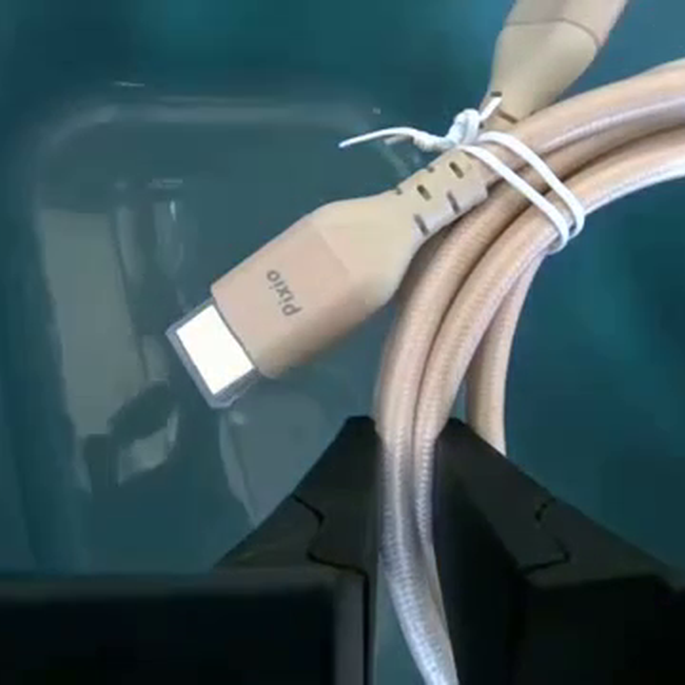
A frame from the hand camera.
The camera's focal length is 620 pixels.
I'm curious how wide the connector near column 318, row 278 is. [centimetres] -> 1.9
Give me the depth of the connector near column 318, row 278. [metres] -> 0.098
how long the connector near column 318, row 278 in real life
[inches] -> 2.3
